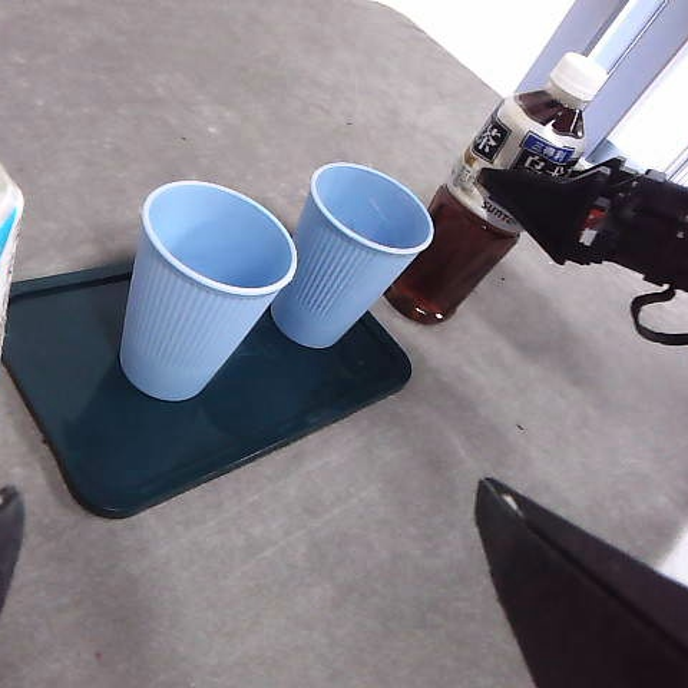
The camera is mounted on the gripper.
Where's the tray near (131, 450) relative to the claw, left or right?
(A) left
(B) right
A
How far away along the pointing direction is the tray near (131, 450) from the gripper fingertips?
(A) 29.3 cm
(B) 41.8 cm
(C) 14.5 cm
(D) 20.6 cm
D
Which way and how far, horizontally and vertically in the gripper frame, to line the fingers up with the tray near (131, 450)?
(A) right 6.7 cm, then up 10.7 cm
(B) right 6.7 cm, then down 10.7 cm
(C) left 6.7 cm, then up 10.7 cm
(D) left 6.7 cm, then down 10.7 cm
D
